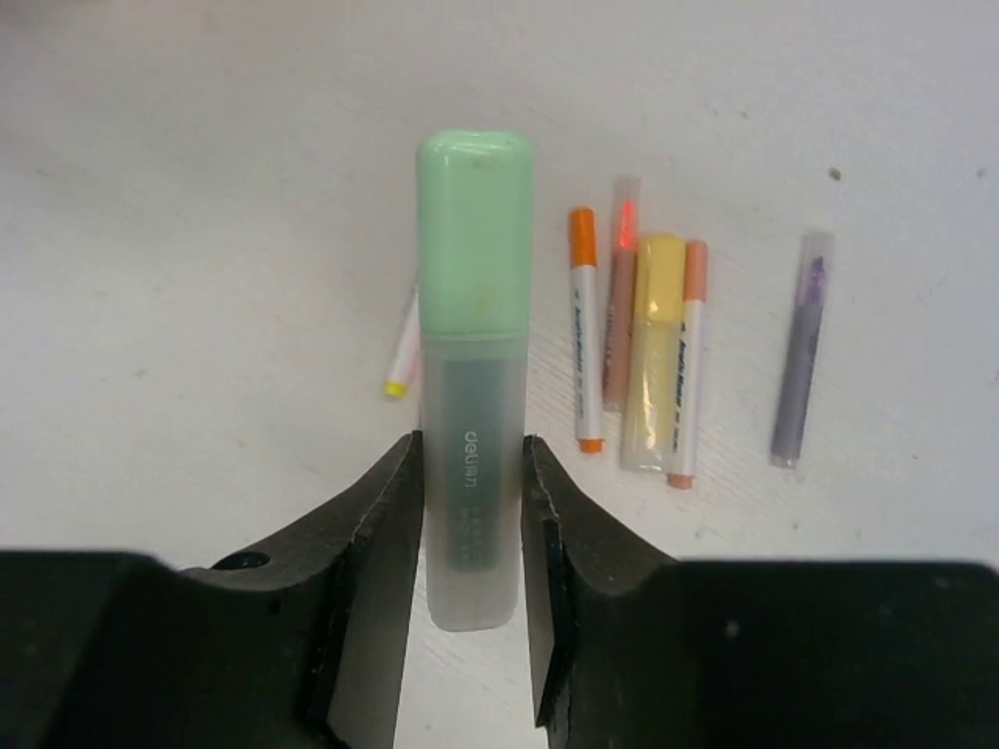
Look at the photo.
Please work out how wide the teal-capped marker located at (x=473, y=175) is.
2.1 centimetres

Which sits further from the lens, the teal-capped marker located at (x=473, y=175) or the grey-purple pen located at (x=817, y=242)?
The grey-purple pen

